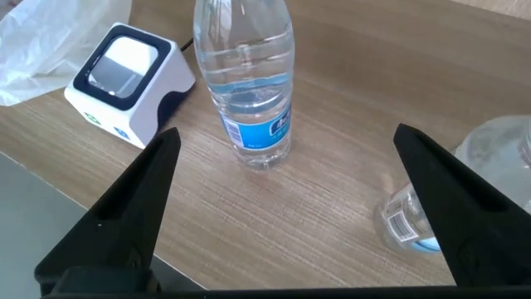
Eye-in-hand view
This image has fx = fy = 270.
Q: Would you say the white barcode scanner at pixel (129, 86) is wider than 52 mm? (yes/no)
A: Yes
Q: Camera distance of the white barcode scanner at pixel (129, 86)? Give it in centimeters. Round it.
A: 29 cm from the camera.
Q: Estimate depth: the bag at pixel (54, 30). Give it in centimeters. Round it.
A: About 32 cm.
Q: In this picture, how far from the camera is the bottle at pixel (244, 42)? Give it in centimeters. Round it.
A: Maybe 15 cm.
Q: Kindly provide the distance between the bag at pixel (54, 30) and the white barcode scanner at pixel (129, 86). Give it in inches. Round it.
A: About 5 in.
